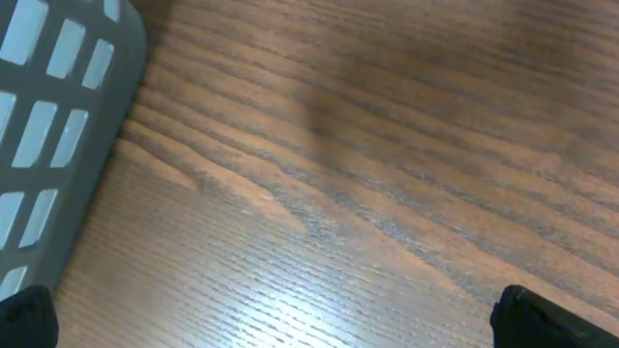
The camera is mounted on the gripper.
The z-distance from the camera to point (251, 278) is 22.1 centimeters.
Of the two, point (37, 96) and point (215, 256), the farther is point (215, 256).
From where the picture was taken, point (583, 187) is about 19.8 centimeters away.
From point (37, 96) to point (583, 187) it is 21.7 centimeters.
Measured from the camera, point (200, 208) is 22.7 centimeters away.
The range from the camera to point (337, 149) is 21.7 centimeters.
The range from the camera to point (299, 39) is 22.2 centimeters.
